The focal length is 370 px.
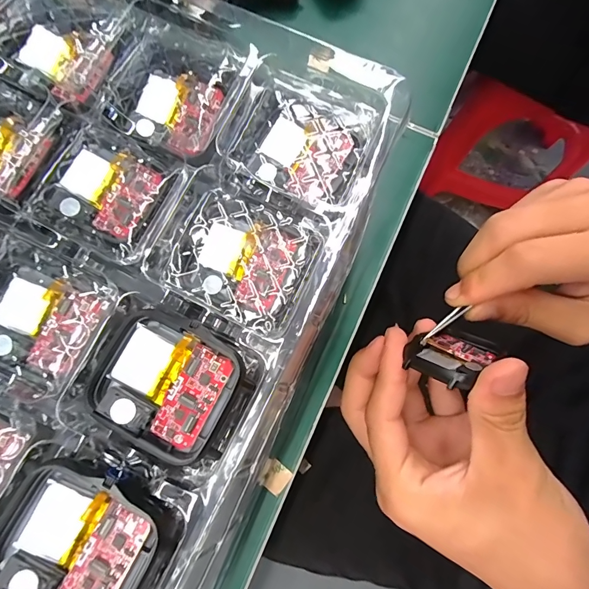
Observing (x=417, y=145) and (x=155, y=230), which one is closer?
(x=155, y=230)

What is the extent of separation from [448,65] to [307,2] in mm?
115

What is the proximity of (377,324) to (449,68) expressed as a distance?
0.408m

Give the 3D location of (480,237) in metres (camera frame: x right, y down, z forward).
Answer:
(0.096, -0.029, 0.187)

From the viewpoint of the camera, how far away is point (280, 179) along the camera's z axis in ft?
0.470

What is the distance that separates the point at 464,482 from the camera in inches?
6.50

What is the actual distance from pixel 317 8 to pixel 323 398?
0.280 m

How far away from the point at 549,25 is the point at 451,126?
0.321 m

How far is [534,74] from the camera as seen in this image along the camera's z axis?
1.828 feet

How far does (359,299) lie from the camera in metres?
0.230

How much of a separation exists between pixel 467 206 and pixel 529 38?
1.759 ft

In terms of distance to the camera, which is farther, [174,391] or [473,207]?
[473,207]

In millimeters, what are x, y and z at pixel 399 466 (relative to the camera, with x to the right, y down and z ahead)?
(50, 81, 173)

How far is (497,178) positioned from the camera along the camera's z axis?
3.534 ft

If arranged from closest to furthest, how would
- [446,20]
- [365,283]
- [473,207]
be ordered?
[365,283], [446,20], [473,207]

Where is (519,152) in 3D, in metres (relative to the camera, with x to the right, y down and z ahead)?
(0.682, -0.431, 1.106)

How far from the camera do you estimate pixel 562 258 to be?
0.534ft

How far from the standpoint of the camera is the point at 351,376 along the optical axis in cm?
20.9

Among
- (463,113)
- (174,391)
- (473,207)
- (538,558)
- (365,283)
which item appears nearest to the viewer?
(174,391)

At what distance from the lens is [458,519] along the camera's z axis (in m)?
0.164

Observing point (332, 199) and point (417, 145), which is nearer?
point (332, 199)

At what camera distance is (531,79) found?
566 millimetres
